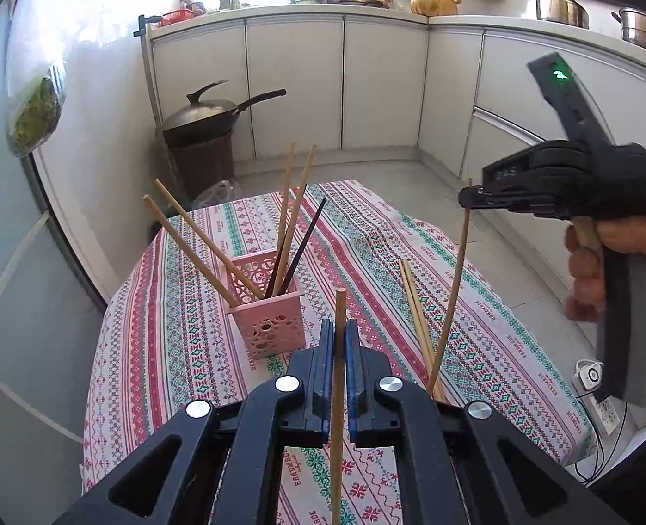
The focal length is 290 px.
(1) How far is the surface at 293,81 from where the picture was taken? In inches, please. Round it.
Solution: 40in
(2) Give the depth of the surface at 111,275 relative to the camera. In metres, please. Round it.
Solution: 0.45m
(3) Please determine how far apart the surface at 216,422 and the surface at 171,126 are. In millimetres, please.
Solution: 991mm
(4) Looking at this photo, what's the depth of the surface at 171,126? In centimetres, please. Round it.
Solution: 78cm
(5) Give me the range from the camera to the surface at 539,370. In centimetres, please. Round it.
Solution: 27cm
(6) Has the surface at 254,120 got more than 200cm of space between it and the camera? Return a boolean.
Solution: False
